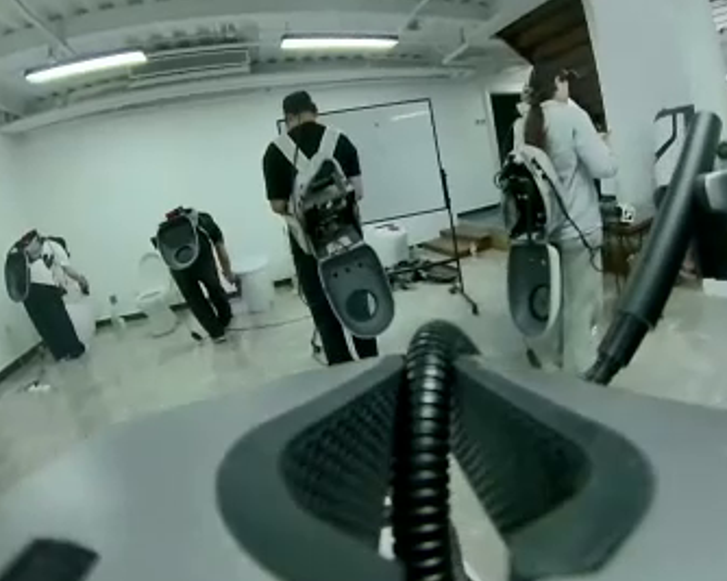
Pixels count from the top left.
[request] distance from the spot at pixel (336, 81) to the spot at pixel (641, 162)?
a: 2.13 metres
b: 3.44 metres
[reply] b
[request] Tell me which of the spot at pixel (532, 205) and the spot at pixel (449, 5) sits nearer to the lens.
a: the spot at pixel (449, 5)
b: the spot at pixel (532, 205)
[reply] b
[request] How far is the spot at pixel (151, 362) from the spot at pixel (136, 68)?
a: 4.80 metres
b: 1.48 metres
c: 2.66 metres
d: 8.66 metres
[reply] c
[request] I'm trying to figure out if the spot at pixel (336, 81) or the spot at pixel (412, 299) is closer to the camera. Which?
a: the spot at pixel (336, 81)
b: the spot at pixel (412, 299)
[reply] b
